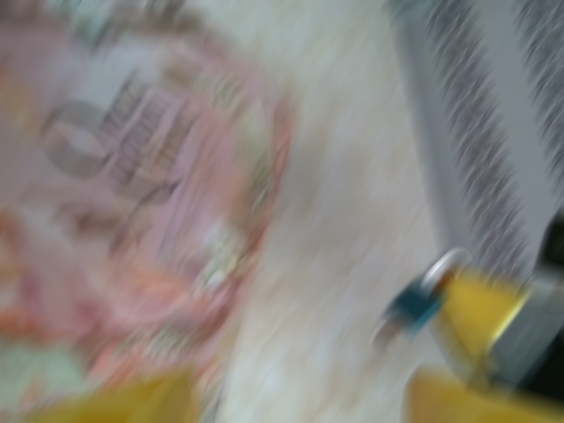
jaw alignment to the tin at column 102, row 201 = 8.5 centimetres left and 1.5 centimetres up
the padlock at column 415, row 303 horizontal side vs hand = right
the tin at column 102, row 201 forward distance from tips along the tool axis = 9.0 centimetres
